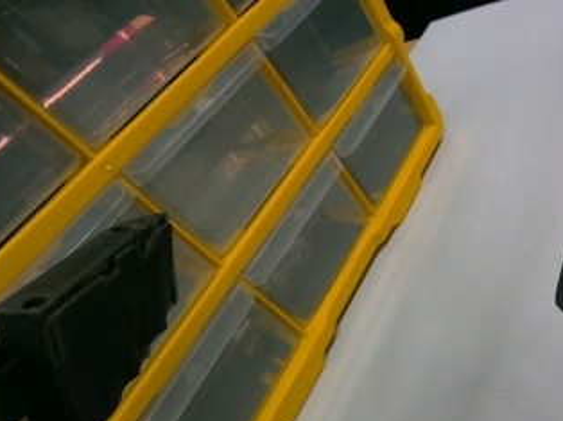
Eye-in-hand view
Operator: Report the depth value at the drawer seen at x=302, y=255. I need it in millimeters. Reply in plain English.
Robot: The estimated depth of the drawer seen at x=302, y=255 from the camera is 294 millimeters.
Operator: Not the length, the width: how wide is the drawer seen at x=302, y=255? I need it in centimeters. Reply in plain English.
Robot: The true width of the drawer seen at x=302, y=255 is 10.9 centimeters.
